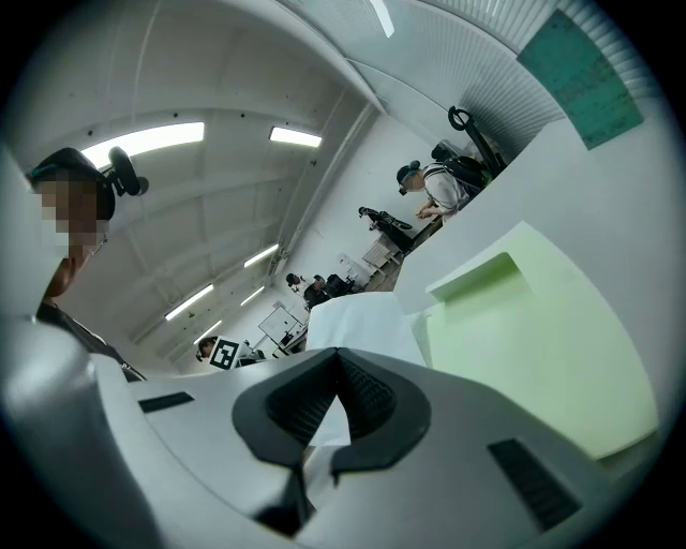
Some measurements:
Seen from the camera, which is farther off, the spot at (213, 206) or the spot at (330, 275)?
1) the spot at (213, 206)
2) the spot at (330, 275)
2) the spot at (330, 275)

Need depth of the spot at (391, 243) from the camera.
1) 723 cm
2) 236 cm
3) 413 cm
3) 413 cm

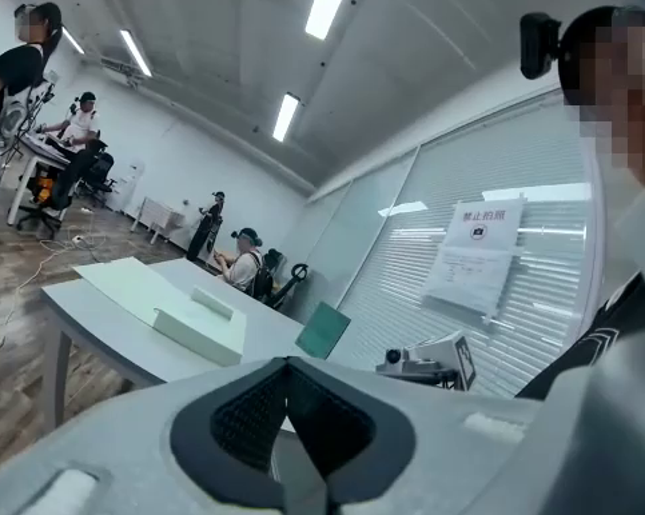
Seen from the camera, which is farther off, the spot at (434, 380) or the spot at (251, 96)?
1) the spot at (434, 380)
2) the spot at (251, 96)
2) the spot at (251, 96)

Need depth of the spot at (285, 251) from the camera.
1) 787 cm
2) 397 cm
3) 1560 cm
2) 397 cm

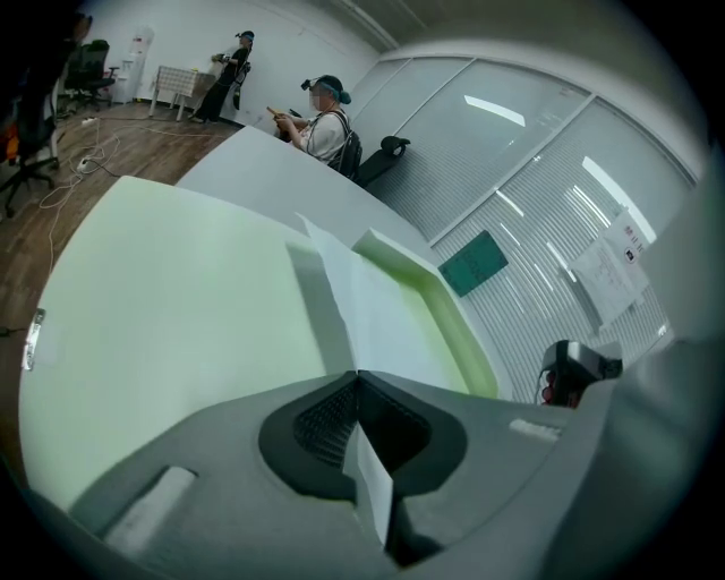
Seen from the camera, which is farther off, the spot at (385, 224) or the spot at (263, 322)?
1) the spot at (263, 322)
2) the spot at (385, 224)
2) the spot at (385, 224)

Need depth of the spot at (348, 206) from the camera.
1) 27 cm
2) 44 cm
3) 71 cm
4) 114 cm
2) 44 cm

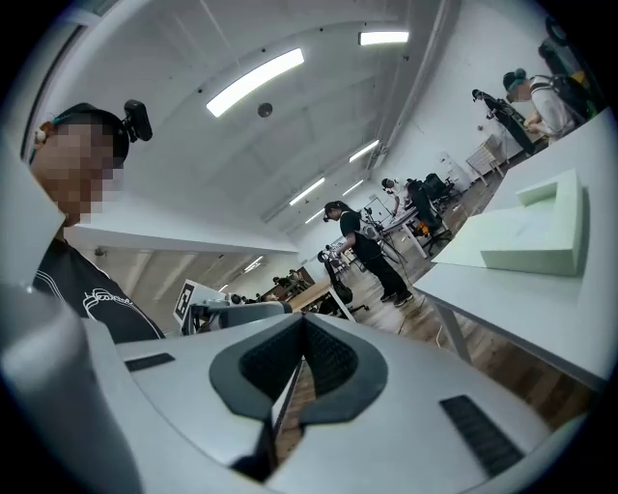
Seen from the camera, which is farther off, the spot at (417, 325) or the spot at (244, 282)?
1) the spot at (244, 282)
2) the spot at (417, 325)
1) the spot at (244, 282)

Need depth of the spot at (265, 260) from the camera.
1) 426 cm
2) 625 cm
2) 625 cm

